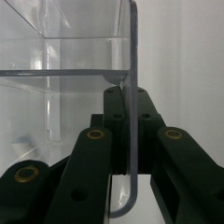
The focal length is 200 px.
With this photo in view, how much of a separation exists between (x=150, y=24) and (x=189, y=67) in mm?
50

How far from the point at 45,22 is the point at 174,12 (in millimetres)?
113

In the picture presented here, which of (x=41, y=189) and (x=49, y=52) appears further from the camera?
(x=49, y=52)

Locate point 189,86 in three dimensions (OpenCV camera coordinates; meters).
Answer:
(0.067, -0.022, 0.176)

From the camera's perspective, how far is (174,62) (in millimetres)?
175

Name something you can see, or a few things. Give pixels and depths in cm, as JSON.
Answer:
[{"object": "box", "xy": [27, 93], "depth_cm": 18.0}]

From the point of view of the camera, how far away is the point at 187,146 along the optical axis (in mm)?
71

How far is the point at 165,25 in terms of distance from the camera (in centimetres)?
17.4

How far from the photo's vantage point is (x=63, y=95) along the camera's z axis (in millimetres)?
183

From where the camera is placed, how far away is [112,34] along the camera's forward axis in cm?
17.6

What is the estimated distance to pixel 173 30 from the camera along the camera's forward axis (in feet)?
0.571

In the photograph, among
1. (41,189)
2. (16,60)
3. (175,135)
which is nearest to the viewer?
(41,189)

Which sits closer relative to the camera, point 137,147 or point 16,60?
point 137,147

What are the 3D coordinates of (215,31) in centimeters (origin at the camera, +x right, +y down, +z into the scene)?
(8.8, -6.9, 17.3)

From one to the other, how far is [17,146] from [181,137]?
0.156 metres

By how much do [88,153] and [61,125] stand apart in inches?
4.98

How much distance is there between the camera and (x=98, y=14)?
0.569ft

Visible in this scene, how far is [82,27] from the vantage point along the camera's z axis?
17.8 cm
